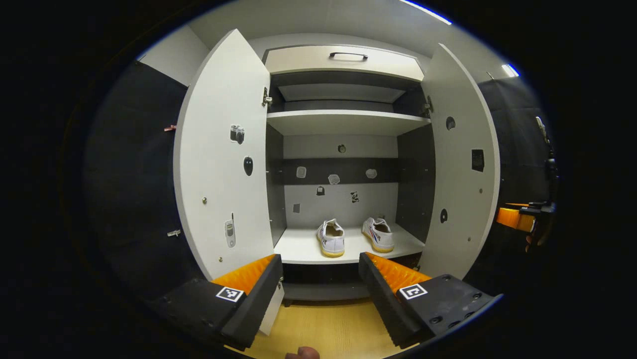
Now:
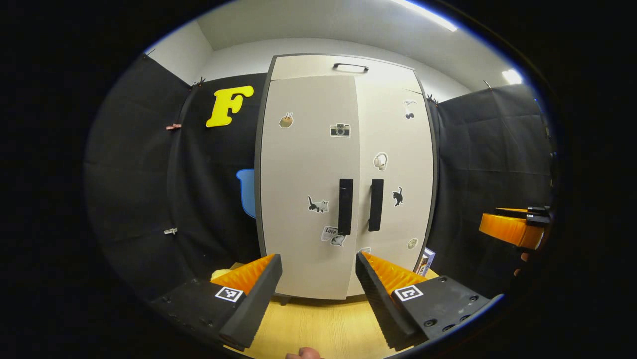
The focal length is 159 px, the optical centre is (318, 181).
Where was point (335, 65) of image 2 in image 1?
[332, 54]
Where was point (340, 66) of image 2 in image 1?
[337, 55]
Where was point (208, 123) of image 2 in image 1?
hidden
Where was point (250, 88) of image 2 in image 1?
hidden
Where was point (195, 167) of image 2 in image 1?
hidden
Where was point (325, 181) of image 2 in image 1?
moved
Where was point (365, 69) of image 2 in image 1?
[364, 57]
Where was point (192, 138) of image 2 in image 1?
hidden
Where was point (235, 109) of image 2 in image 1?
hidden
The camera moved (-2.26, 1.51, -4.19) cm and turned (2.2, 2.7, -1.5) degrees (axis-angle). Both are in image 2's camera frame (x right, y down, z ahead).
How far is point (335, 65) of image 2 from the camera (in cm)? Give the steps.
Match in image 1: (332, 54)
Lens distortion: too large to triangulate
Depth: about 39.8 cm
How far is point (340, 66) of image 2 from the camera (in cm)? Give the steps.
Match in image 1: (337, 55)
Lens distortion: too large to triangulate
Depth: about 40.6 cm
